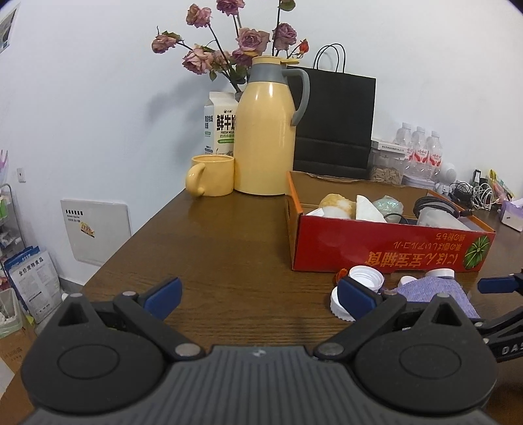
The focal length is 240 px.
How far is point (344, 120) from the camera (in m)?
0.591
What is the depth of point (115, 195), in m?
0.843
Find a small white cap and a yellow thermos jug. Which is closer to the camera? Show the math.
Small white cap: at (447, 273), depth ≈ 22.0 cm
Yellow thermos jug: at (267, 120), depth ≈ 47.2 cm
Depths: 22.0 < 47.2
Closer to the camera: small white cap
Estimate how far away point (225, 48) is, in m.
0.626
